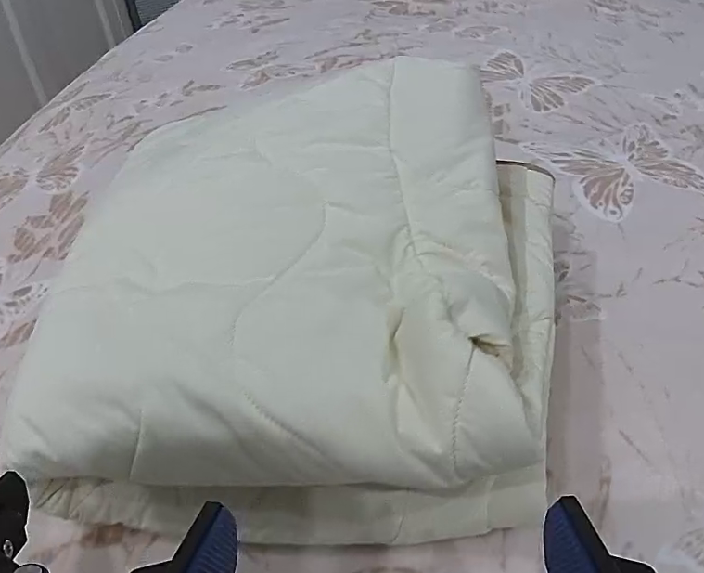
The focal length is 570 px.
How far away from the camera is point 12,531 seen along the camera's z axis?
129 mm

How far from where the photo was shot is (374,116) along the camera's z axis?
29.6 centimetres

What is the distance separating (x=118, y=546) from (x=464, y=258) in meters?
0.223

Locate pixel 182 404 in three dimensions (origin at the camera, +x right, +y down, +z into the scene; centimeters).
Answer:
(-6.2, 4.2, 20.1)

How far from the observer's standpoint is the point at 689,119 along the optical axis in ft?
1.672

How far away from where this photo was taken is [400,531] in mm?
233

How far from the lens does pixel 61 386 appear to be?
21.8 cm

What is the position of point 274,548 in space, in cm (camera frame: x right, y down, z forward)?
(-3.9, 12.3, 25.3)

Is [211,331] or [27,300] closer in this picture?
[211,331]

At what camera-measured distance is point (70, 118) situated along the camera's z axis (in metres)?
0.673

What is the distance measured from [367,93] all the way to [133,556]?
276 millimetres

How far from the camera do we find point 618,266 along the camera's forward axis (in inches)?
14.29

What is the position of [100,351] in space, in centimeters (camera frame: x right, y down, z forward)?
(-10.4, 2.4, 22.1)

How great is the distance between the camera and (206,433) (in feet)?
0.655

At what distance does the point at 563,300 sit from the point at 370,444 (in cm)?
20.8

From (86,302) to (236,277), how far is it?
0.076 metres

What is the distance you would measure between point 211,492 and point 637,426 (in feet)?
0.717

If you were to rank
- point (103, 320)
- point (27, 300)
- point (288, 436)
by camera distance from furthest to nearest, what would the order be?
point (27, 300)
point (103, 320)
point (288, 436)

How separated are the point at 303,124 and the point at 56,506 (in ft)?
0.766

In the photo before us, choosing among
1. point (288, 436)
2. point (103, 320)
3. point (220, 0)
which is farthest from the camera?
point (220, 0)

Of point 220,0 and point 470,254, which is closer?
point 470,254

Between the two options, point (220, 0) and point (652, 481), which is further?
point (220, 0)

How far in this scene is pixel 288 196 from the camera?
0.265 meters
